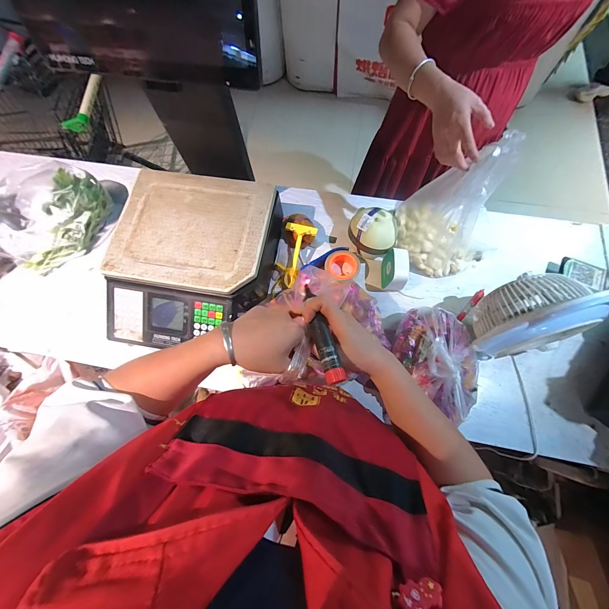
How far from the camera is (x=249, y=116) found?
6.144 ft

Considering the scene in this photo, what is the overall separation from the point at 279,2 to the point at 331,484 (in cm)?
230.5

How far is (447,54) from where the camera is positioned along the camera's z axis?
1.848 ft

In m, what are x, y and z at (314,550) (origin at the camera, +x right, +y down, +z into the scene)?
(0.007, 0.168, 0.188)

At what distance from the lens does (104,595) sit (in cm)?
15.3

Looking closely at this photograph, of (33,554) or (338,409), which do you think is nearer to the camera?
(33,554)

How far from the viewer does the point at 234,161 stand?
692 millimetres

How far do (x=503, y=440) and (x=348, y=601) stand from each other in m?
0.623

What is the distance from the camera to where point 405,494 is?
25.5 centimetres

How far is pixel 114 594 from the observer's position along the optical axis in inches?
6.04

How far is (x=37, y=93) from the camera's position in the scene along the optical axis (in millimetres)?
1107

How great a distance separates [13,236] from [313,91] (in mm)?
1988

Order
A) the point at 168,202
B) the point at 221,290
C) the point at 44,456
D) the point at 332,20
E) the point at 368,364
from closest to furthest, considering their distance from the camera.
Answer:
the point at 44,456, the point at 368,364, the point at 221,290, the point at 168,202, the point at 332,20

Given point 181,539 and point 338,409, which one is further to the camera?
point 338,409

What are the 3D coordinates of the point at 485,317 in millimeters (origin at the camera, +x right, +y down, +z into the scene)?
(391, 28, 592)

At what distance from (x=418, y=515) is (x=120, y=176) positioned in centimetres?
113.1

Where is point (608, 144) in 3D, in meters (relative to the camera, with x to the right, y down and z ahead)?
(1.996, -1.052, 1.802)

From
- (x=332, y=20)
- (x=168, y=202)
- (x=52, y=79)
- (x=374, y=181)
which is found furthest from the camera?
(x=332, y=20)

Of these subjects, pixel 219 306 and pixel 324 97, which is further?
pixel 324 97

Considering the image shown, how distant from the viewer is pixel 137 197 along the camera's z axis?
65.8cm

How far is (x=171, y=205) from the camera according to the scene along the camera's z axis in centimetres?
65.5

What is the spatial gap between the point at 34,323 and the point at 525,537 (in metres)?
1.153

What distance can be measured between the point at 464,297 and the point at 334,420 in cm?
56.6
